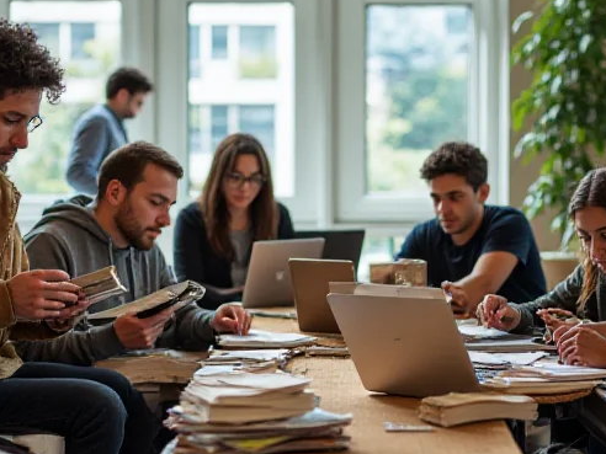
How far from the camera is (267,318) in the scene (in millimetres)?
4044

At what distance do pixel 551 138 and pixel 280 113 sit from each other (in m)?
1.68

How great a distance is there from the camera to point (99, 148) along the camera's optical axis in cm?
646

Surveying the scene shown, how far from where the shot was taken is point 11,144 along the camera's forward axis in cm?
296

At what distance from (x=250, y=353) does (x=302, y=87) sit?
4.16 metres

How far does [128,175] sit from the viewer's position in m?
3.82

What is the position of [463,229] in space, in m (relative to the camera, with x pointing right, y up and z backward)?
(0.56, -0.01, -4.41)

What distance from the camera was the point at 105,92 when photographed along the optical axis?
22.7 ft

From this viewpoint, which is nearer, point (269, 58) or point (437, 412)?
point (437, 412)

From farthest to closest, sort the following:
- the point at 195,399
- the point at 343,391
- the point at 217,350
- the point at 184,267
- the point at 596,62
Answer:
the point at 596,62, the point at 184,267, the point at 217,350, the point at 343,391, the point at 195,399

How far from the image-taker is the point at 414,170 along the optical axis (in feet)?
23.7

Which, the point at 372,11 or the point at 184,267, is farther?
the point at 372,11

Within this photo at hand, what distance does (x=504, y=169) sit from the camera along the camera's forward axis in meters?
6.85

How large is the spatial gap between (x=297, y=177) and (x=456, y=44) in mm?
1168

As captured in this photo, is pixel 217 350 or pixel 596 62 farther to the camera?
pixel 596 62

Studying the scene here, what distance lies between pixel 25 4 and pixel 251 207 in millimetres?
3005

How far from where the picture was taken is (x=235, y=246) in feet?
15.5

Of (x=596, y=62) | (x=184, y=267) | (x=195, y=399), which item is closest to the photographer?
(x=195, y=399)

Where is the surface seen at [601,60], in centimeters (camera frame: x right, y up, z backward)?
(145, 81, -617)

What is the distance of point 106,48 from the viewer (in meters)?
7.20

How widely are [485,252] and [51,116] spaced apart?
145 inches

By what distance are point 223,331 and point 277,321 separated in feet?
1.19

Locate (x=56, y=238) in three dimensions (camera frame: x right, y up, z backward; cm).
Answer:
(-70, -3, -365)
